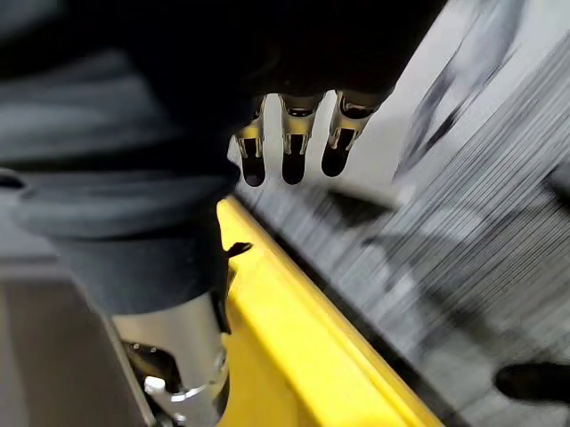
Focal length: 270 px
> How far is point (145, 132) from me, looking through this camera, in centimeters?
4.5
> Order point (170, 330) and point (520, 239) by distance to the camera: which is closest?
point (170, 330)
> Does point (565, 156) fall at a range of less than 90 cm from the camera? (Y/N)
Y.
